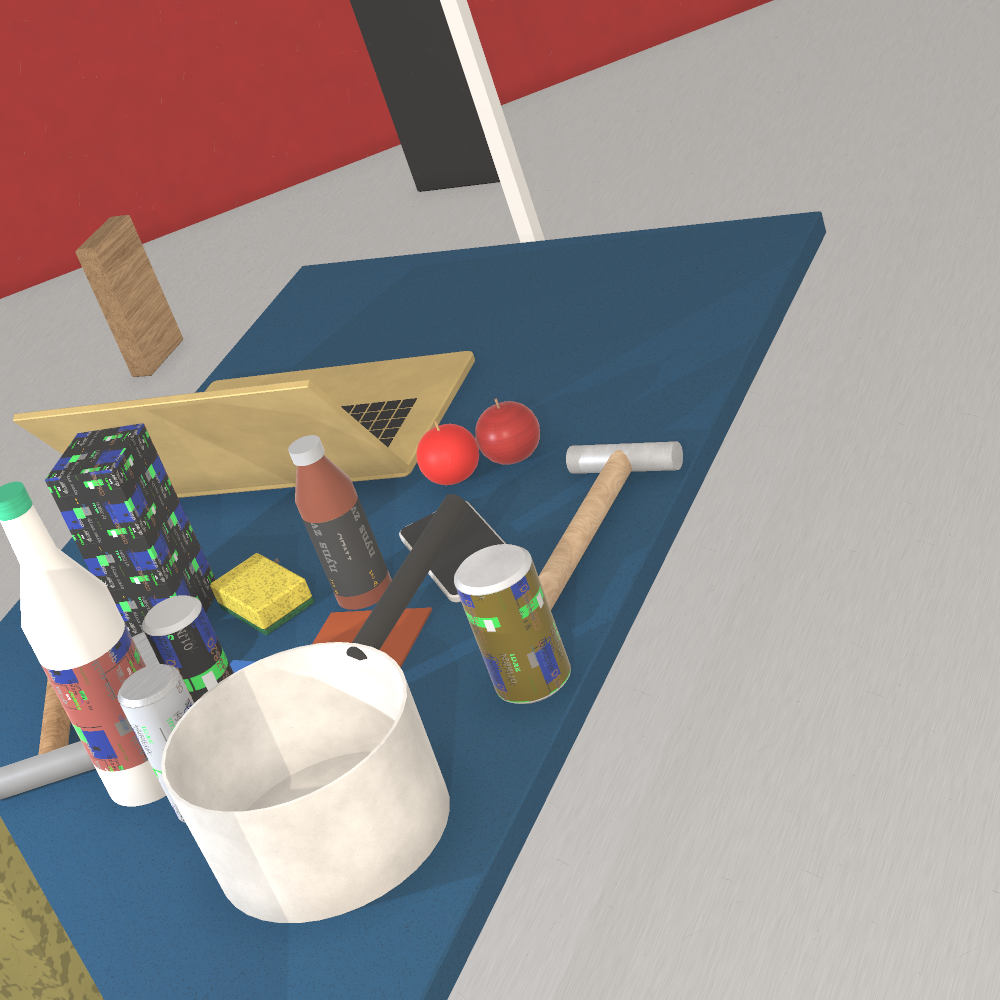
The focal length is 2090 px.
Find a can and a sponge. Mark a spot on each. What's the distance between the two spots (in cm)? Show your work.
Can: at (512, 623), depth ~ 167.7 cm
Sponge: at (262, 593), depth ~ 194.2 cm
Difference in the image plane ~ 23.1 cm
Depth difference = 194.2 - 167.7 = 26.5 cm
Distance = sqrt(difference in the image plane**2 + depth difference**2) = sqrt(23.1**2 + 26.5**2) = 35.2 cm
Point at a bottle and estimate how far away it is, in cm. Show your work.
Pixel: (338, 527)
Edge pixels: (308, 533), (363, 510)
Apparent size = sqrt((363 - 308)**2 + (533 - 510)**2) = 60 px
True size ~ 5.4 cm
Distance = focal length * true size / apparent size = 2090 * 5.4 / 60 = 188.1 cm
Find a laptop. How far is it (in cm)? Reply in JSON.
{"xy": [276, 415], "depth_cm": 199.2}
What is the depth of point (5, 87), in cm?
508.0
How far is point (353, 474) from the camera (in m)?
2.114
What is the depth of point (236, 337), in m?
4.679
